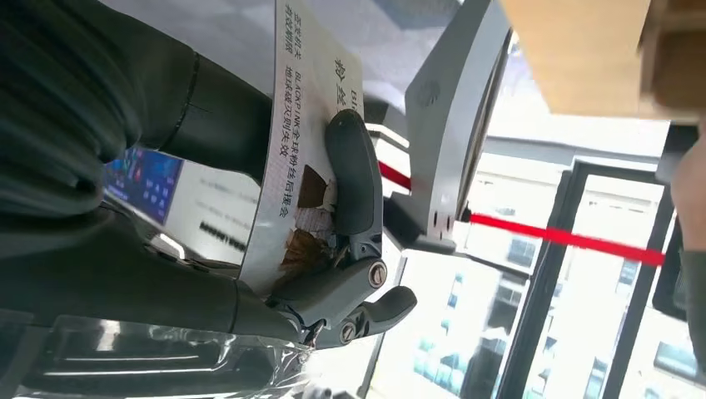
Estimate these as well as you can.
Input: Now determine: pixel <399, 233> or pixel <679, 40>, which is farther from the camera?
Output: pixel <399, 233>
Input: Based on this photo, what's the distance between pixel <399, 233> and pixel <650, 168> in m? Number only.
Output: 2.816
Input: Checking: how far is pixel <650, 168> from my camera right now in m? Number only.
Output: 2.816
